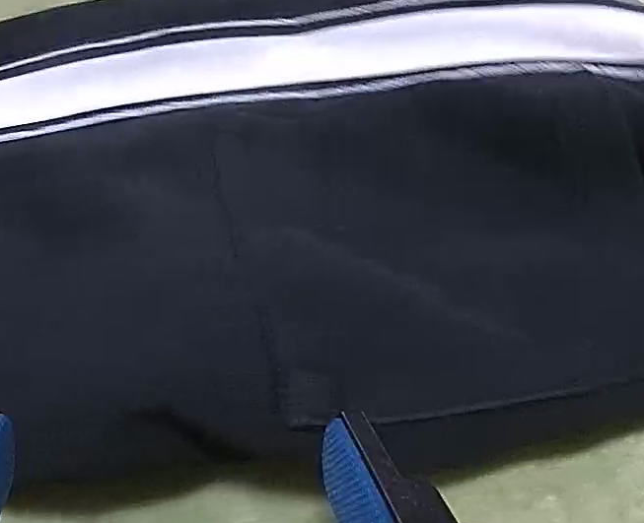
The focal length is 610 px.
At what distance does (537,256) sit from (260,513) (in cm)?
12.8

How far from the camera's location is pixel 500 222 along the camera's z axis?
0.732 ft

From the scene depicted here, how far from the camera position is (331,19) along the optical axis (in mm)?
276

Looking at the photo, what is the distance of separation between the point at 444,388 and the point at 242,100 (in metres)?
0.15

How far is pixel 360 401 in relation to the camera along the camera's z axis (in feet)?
0.55

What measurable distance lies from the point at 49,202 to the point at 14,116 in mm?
62

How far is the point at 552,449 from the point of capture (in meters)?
0.19

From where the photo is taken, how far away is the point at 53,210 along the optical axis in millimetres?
217

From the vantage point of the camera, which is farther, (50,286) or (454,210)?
(454,210)

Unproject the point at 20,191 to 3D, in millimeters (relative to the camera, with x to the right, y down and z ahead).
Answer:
(-120, -29, 222)

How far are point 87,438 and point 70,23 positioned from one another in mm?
218

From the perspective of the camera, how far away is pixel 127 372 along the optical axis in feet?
0.54

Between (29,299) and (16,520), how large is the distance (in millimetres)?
74

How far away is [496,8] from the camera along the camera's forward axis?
26.6cm

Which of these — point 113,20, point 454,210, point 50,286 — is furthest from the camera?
point 113,20

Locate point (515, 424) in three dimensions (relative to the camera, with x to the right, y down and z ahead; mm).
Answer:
(58, 46, 169)

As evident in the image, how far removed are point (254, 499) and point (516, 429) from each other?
8.0cm

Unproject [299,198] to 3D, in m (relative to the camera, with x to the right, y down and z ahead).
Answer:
(-0.008, -0.023, 0.222)

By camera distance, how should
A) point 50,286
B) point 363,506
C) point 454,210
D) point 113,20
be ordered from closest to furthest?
point 363,506, point 50,286, point 454,210, point 113,20

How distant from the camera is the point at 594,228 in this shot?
0.23 meters

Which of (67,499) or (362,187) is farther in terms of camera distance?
(362,187)

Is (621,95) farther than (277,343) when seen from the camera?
Yes

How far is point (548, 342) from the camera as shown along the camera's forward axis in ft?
0.61
